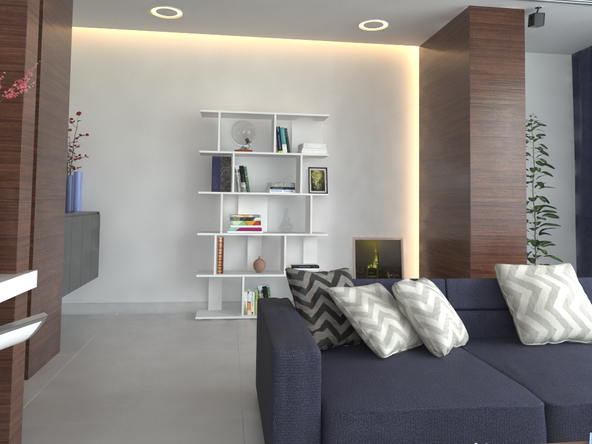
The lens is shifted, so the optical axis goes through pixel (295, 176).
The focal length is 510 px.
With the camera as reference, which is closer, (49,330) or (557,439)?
(557,439)

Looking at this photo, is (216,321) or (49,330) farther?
(216,321)

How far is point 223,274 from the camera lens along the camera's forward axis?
4418 mm

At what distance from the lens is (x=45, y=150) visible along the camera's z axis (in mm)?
3063

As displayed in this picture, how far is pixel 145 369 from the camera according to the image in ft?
10.1

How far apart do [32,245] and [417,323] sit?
2.15m

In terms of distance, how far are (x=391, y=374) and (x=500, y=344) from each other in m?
0.82

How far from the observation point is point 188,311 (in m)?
4.66

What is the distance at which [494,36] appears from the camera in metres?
3.95

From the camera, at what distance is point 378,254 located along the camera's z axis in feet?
16.1

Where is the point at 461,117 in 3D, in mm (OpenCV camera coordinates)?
(1304, -469, 4035)

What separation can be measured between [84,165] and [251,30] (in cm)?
194

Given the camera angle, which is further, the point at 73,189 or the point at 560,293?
the point at 73,189

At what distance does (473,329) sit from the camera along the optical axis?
2.76 m

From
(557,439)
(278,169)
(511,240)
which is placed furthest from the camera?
(278,169)

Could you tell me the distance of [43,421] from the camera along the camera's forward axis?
7.65 feet

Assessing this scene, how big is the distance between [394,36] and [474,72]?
3.38ft

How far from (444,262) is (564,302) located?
1681 millimetres

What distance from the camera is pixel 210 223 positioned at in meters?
4.73

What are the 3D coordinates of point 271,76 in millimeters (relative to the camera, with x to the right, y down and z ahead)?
(-235, -959, 4878)

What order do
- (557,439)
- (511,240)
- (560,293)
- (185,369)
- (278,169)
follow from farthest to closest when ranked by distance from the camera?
1. (278,169)
2. (511,240)
3. (185,369)
4. (560,293)
5. (557,439)

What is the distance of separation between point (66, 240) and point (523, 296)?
2975 mm

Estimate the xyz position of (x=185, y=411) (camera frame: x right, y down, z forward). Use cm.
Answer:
(-53, 114, 247)
